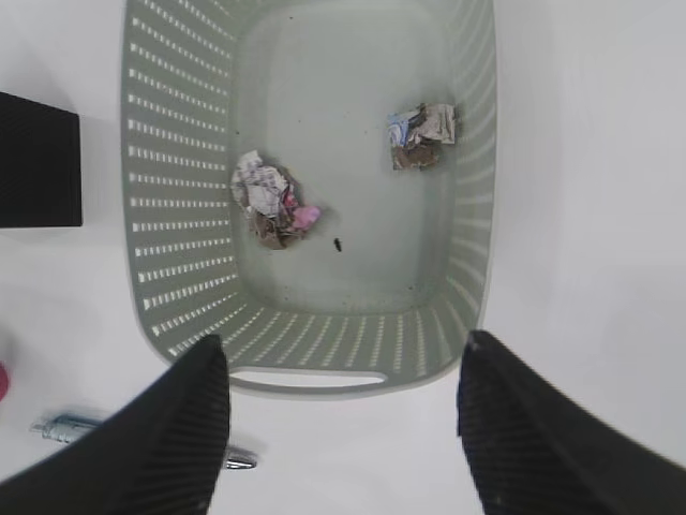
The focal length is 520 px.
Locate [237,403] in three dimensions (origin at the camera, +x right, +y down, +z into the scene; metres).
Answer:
(-0.066, 0.101, 0.321)

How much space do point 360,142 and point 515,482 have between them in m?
0.238

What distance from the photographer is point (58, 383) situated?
0.343 metres

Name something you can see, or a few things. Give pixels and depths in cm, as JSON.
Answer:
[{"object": "pen holder", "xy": [38, 160], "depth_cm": 30.3}]

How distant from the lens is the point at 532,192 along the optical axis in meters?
0.287

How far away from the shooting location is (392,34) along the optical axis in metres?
0.300

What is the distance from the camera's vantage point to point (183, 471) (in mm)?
89

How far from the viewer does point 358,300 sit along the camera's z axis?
12.04 inches

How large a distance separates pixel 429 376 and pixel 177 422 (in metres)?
0.140

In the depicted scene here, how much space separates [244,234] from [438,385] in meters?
0.143

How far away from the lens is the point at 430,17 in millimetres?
296

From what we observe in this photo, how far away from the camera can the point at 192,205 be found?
0.279 m

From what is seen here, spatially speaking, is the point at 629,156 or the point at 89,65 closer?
the point at 629,156

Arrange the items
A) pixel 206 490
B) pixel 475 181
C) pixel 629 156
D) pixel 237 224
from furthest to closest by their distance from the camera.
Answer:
pixel 237 224 > pixel 629 156 > pixel 475 181 > pixel 206 490

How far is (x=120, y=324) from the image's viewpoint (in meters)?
0.334

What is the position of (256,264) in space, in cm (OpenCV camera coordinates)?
(-5.3, 1.6, 31.5)

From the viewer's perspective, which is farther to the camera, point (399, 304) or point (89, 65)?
point (89, 65)

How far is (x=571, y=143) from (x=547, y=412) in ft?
0.760
